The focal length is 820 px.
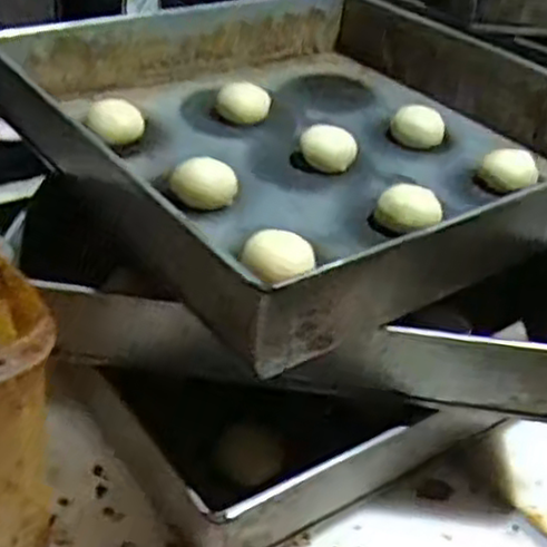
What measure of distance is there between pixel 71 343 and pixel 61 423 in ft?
0.305

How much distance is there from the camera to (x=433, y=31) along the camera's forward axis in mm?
821

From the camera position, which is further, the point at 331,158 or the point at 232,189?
the point at 331,158

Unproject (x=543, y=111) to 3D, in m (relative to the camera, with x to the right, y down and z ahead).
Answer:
(0.249, -0.149, 0.740)

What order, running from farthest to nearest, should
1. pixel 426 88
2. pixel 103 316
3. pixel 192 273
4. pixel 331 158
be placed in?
pixel 426 88
pixel 331 158
pixel 103 316
pixel 192 273

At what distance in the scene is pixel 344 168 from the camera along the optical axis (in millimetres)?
698

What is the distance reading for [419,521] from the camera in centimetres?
59.2

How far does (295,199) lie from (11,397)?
29.4 centimetres

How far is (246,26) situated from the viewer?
860 mm

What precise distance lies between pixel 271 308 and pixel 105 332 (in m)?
0.167

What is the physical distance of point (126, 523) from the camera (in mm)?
574

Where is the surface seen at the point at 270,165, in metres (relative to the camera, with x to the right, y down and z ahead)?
(-0.003, -0.093, 0.702)

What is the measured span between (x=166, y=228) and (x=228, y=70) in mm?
421

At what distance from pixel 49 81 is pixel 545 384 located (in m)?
0.492

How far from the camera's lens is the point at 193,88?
816mm

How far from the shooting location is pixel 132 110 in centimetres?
71.9

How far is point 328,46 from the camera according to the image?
0.911m

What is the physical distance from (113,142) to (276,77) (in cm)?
23.8

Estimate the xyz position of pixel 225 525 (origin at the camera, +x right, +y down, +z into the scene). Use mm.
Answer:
(-29, 151, 502)

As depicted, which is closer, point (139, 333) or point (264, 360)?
point (264, 360)

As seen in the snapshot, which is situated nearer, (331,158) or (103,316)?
(103,316)

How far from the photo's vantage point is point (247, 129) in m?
0.743

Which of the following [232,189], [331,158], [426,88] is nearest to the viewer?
[232,189]
